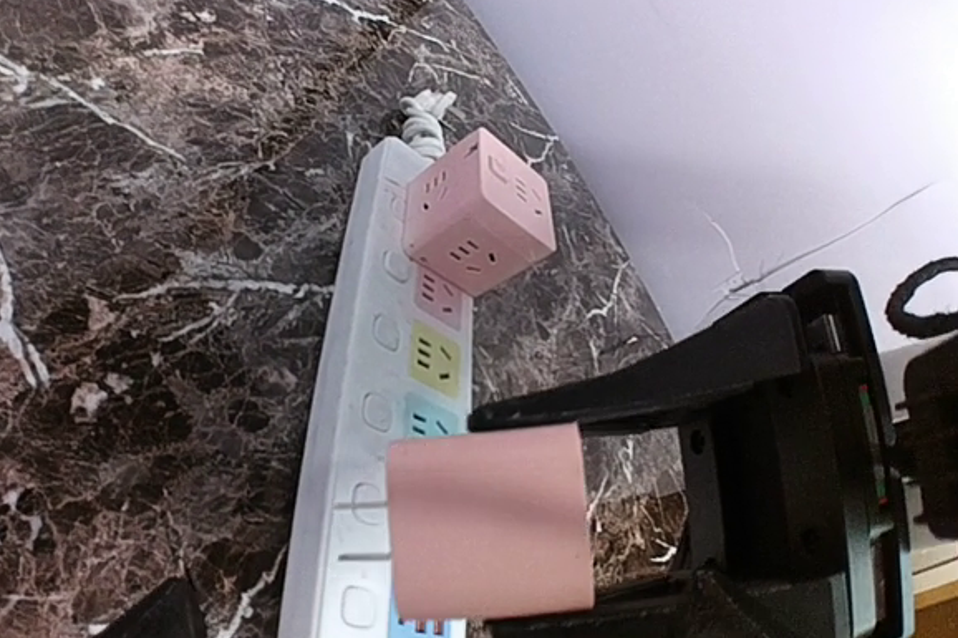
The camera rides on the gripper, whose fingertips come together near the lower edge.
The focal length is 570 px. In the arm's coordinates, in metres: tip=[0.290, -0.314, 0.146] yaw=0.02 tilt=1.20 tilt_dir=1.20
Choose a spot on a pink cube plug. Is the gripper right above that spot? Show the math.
Pink cube plug: at (478, 226)
Spot straight below the gripper: (189, 625)
Offset right in the image ~ 0.080 m
Offset up in the image ~ 0.189 m
Image right, in the arm's axes = (cos(yaw), sin(yaw)) = (cos(0.02), sin(0.02)) = (1.000, 0.020)
Image up, in the arm's axes = (-sin(yaw), cos(yaw)) = (-0.020, 1.000)
Move = offset right * image right + offset up * image up = 0.080 * (1.000, 0.020) + 0.189 * (-0.020, 1.000) = (0.076, 0.191) m
Goal = tip + move = (0.290, -0.314) + (0.076, 0.191) = (0.366, -0.123) m
Length of the move = sqrt(0.076**2 + 0.191**2) = 0.206 m
Lined up (within 0.02 m)? 0.206 >= 0.02, so no
